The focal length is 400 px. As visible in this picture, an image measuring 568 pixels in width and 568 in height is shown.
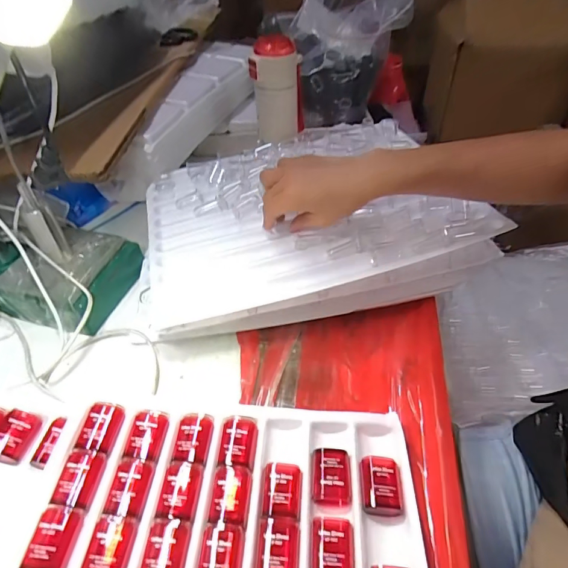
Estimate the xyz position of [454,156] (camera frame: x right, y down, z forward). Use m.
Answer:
(0.165, -0.123, 0.386)

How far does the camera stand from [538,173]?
0.371 meters

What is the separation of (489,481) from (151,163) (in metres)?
0.565

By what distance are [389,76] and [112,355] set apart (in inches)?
30.68

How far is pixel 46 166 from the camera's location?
1.093 feet

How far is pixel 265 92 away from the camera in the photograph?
1.947 ft

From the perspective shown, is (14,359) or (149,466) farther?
(14,359)

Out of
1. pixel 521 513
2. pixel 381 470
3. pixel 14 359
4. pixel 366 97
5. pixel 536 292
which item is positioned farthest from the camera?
pixel 366 97

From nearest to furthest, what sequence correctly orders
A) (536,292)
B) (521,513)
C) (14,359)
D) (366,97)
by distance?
1. (521,513)
2. (14,359)
3. (536,292)
4. (366,97)

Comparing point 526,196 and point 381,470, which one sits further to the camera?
point 526,196

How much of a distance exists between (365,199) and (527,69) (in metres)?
1.132

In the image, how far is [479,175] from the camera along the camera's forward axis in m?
0.385

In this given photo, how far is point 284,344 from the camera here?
45.3 cm

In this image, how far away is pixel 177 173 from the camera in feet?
1.914

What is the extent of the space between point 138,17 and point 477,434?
0.780 meters

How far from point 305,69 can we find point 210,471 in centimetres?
65.0

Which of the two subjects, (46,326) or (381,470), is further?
(46,326)

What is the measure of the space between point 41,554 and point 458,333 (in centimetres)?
64.8

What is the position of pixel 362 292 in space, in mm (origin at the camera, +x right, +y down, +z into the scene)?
(84, 9, 427)

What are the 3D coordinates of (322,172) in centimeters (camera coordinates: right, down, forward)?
(3.7, -10.8, 38.7)

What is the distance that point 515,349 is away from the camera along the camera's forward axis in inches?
26.70

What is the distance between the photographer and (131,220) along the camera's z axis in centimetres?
62.6

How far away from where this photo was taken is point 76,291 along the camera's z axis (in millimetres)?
443
